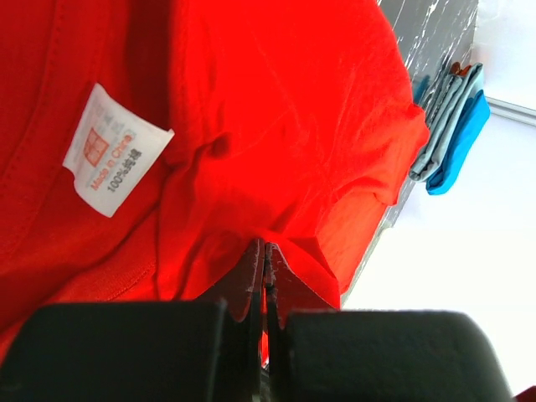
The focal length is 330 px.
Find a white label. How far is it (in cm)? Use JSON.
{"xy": [114, 148], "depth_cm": 8.2}
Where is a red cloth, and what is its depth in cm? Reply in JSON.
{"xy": [295, 146], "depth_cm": 18.5}
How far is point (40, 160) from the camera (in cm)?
8.4
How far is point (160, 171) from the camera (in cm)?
11.8
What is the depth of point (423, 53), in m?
0.345
